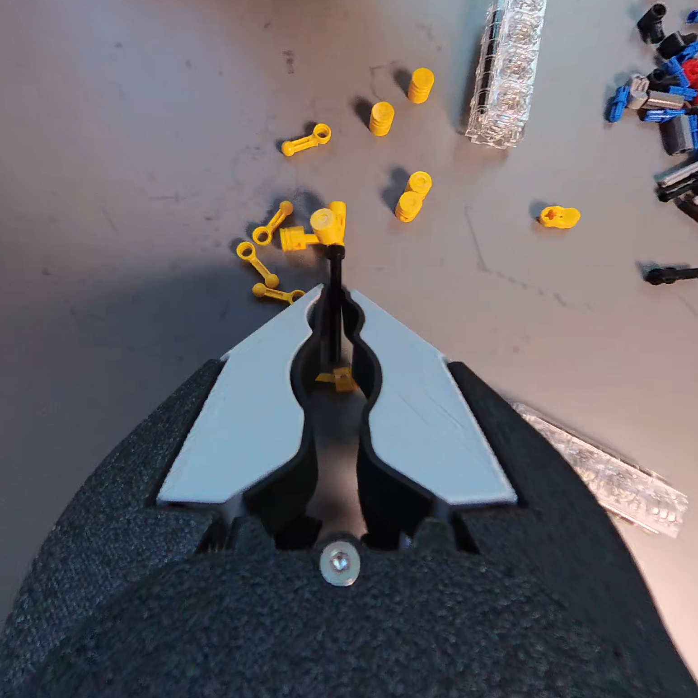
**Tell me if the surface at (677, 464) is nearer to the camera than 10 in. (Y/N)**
Y

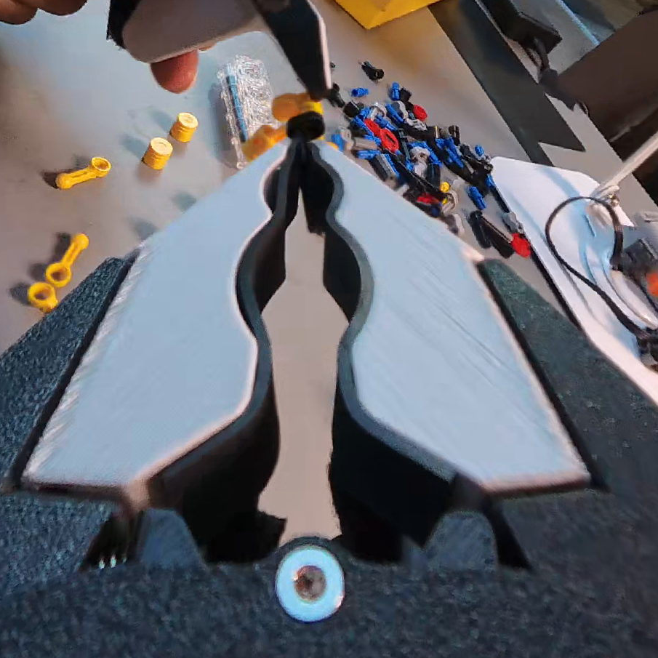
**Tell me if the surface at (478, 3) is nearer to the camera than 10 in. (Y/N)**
N

